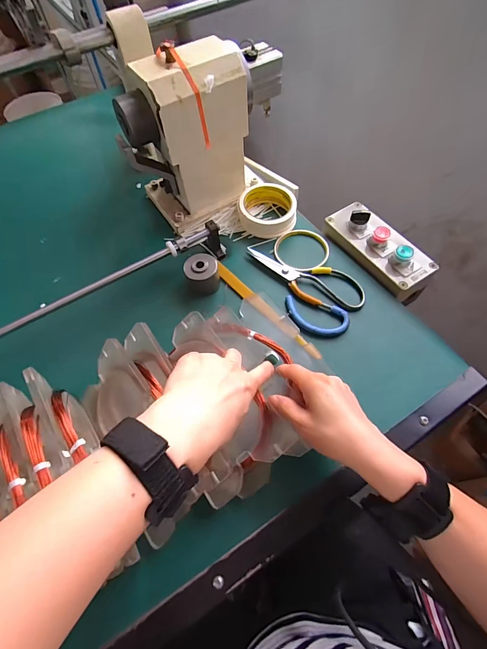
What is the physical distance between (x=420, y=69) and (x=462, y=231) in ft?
1.537

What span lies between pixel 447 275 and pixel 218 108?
120.0 cm

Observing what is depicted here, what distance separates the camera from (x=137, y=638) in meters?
0.308

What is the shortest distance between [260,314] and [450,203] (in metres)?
0.847

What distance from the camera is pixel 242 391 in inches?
11.05

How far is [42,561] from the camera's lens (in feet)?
0.505

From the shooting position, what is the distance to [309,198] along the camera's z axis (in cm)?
154.5

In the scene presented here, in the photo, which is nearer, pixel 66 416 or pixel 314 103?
pixel 66 416

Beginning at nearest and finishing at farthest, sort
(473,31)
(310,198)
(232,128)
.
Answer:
(232,128)
(473,31)
(310,198)

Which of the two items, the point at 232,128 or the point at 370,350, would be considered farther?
the point at 232,128

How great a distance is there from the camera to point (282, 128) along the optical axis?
143.8 cm

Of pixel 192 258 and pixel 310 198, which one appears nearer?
pixel 192 258

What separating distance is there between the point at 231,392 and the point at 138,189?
0.506 m

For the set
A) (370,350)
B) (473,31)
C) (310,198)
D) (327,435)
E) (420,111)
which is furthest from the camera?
(310,198)

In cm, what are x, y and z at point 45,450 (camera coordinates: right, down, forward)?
(-17.4, 11.1, 28.8)

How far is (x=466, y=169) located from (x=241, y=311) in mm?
827

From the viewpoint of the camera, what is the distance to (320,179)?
1447 mm

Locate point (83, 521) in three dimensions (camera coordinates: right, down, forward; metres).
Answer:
(-0.082, 0.101, 0.169)

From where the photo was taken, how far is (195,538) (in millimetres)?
350

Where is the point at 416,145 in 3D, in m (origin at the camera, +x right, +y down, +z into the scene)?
(0.539, -0.558, 1.025)

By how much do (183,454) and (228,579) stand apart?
0.203m

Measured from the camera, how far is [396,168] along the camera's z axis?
1.142m

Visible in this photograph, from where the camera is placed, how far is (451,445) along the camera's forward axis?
108.1cm
